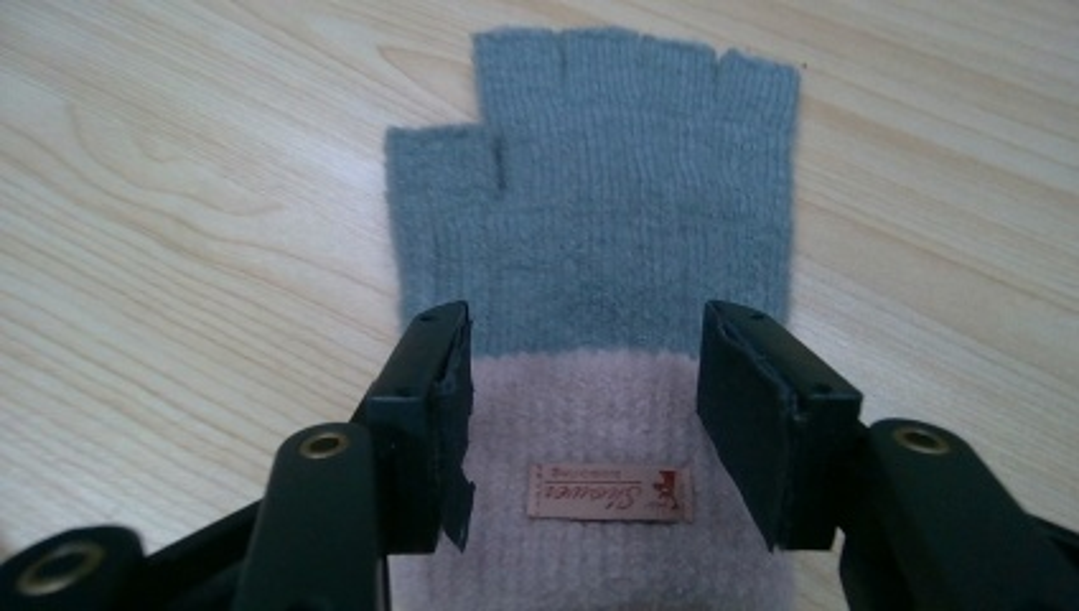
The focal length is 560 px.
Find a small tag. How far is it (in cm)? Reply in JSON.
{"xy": [642, 492], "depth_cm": 10.7}
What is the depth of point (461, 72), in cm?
17.2
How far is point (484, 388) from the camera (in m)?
0.123
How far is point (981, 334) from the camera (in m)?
0.141
